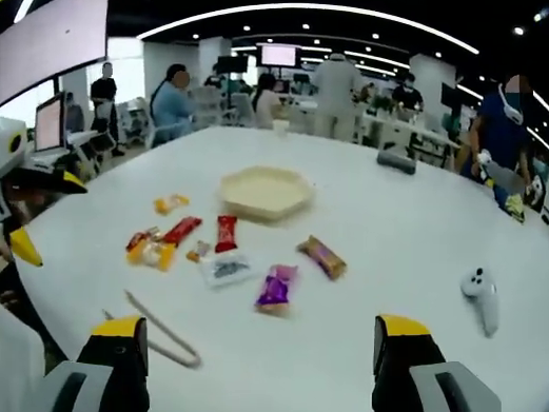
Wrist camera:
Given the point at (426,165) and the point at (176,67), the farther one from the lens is the point at (176,67).
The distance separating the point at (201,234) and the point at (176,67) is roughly 83.0 inches.
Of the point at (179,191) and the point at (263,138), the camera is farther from the point at (263,138).
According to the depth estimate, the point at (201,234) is 14.9 inches from the camera.
